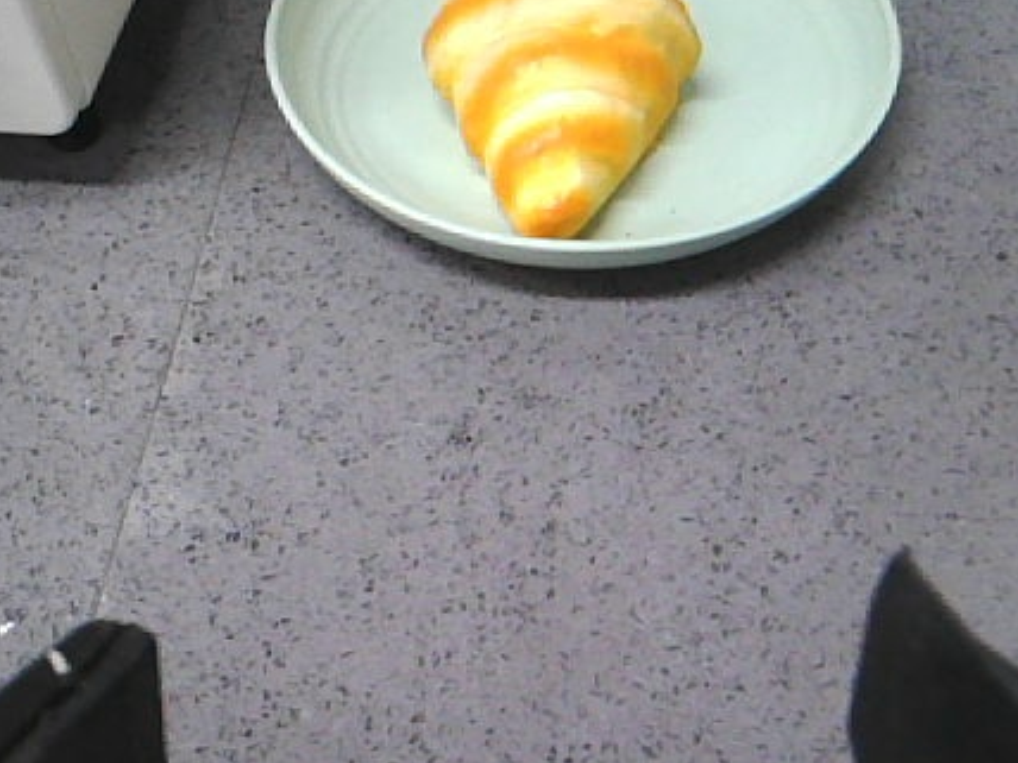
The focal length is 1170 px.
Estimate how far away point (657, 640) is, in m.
0.28
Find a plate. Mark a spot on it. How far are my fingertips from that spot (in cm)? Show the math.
Where the fingertips would meet: pixel (508, 697), depth ≈ 11.7 cm
Plate: pixel (788, 93), depth ≈ 37.8 cm
Forward = object depth − fingertip depth = 37.8 − 11.7 = 26.1 cm
Right of the fingertips ≈ 9.7 cm
Down from the fingertips ≈ -12.3 cm
Total distance = √(forward² + right² + down²) = √(26.1² + 9.7² + (-12.3)²) = 30.4 cm
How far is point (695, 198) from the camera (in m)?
0.35
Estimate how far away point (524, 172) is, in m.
0.33
